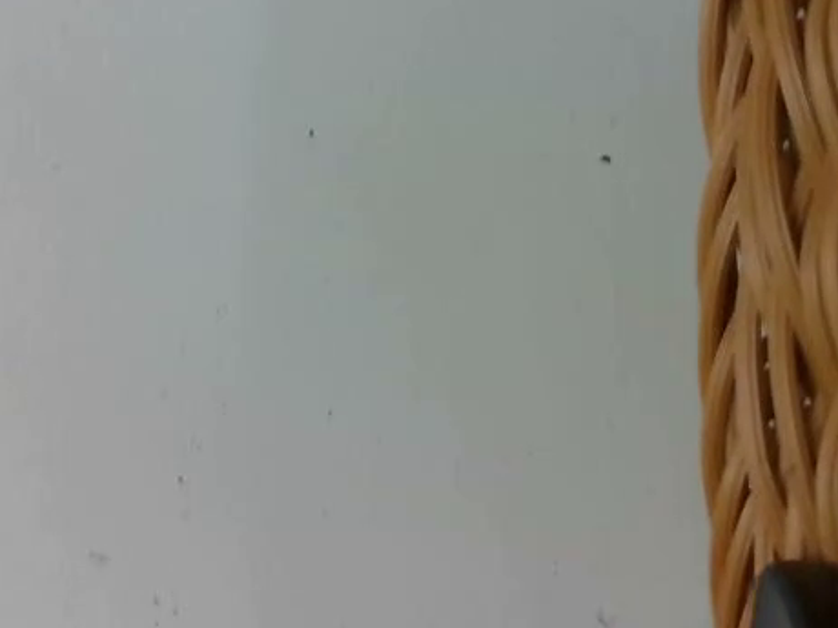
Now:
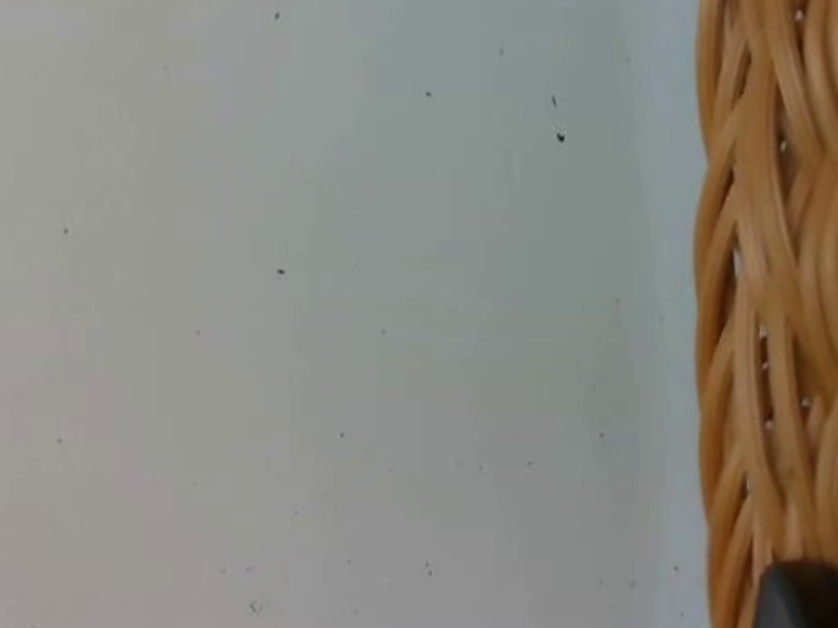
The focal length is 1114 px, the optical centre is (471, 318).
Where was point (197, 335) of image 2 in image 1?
[500, 254]
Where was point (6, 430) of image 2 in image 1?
[265, 398]
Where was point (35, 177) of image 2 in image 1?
[271, 56]
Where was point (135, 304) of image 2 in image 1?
[415, 218]
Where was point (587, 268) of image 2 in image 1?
out of view
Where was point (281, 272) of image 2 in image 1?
[609, 154]
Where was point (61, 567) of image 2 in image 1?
[349, 574]
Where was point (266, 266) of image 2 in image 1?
[588, 148]
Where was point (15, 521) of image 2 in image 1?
[287, 516]
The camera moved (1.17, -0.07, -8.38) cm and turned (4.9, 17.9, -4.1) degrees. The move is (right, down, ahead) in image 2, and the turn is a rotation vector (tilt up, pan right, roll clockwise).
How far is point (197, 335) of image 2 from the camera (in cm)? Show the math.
Same point in image 1: (500, 254)
Lens distortion: small
With the camera's turn undone = (500, 254) rotated by (-4.9, -17.9, 4.1) degrees = (145, 339)
Shift in x = 145 - 197 = -52 px
Pixels from centre = 145 - 471 = -326 px
Depth = (focal length · move right - pixels from centre · move ahead) / shift = (1114 · 1.17 - (-326) · (-8.38)) / (-52) = (1303.38 - 2731.88) / (-52) = -1428.5 / (-52) = 27.5 cm
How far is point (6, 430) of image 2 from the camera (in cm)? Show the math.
Same point in image 1: (265, 398)
Lens distortion: small
With the camera's turn undone = (265, 398) rotated by (-4.9, -17.9, 4.1) degrees = (-145, 480)
Shift in x = -145 - 6 = -151 px
Pixels from centre = -145 - 471 = -616 px
Depth = (focal length · move right - pixels from centre · move ahead) / shift = (1114 · 1.17 - (-616) · (-8.38)) / (-151) = (1303.38 - 5162.08) / (-151) = -3858.7 / (-151) = 25.6 cm
